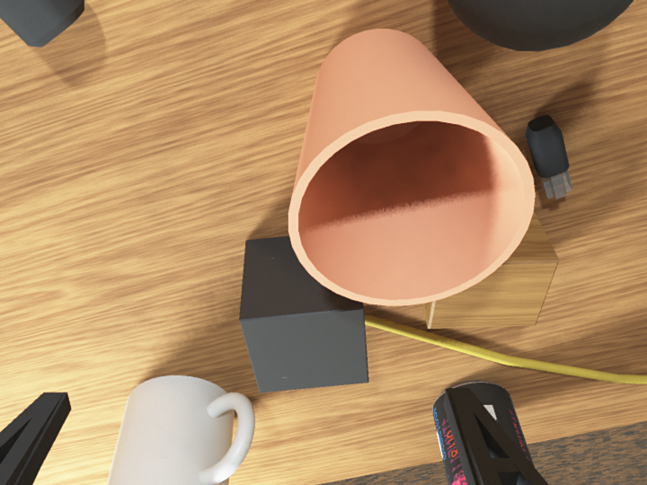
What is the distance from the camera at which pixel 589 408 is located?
1.354ft

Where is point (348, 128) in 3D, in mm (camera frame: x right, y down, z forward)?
(7, -31, 159)

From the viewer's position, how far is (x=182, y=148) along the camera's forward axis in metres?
0.260

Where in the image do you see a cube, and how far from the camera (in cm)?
(297, 323), 25.7 cm

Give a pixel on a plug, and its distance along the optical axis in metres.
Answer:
[549,156], 0.255 metres

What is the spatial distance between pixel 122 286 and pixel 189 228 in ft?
0.185

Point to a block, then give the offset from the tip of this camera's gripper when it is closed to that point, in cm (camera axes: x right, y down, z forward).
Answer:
[502, 289], offset (9.6, -0.7, 16.3)

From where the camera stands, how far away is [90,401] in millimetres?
379

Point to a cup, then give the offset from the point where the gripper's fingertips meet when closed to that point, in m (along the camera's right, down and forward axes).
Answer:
[403,178], offset (0.045, -0.056, 0.133)

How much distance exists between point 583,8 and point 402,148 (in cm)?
10.0

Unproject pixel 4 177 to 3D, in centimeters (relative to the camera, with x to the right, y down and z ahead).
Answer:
(-14.6, -3.0, 26.5)

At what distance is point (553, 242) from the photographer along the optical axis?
30.8 cm

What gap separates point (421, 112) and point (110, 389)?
30.0cm

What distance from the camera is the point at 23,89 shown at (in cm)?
23.8

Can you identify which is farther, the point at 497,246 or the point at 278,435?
the point at 278,435

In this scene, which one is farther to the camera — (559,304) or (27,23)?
(559,304)

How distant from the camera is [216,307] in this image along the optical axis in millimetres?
327

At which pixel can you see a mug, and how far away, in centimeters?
(181,434), 33.7 centimeters

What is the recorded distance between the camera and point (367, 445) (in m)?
0.431

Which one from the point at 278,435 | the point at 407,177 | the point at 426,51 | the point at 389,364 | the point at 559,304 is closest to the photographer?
the point at 426,51

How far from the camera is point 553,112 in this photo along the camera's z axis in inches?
10.11

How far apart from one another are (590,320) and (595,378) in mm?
54
